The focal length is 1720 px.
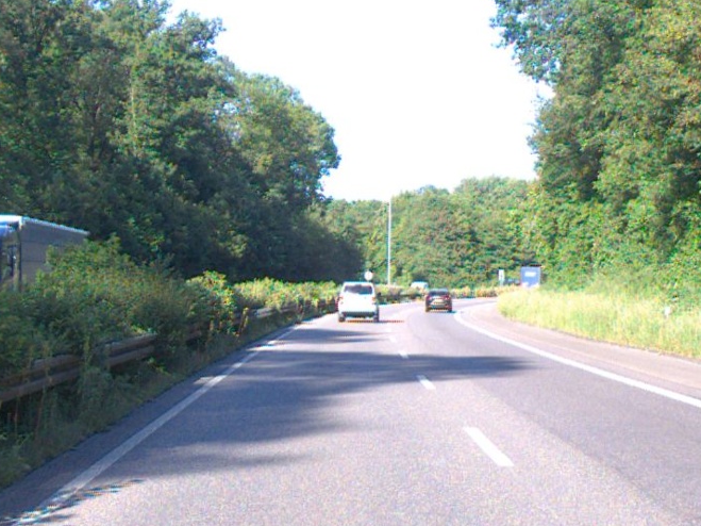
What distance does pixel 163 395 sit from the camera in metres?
24.5

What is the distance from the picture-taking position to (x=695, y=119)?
49586 millimetres

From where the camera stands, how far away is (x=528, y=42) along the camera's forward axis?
7884 cm

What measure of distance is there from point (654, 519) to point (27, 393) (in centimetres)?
630

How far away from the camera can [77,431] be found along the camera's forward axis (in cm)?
1705

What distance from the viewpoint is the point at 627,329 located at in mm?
49604

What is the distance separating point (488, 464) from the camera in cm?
1515

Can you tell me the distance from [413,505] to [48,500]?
2.62 meters

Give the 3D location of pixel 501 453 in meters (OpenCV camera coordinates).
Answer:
(1.43, 1.71, 16.21)

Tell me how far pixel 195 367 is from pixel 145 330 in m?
3.73

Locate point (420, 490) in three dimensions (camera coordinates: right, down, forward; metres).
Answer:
(0.53, 1.66, 13.09)

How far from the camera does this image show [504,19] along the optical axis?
77824 millimetres

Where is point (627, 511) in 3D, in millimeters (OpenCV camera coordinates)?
(1942, 1662, 11997)

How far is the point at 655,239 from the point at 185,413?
46.9m

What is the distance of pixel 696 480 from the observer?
45.8 feet

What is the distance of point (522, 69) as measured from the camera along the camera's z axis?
77.7m
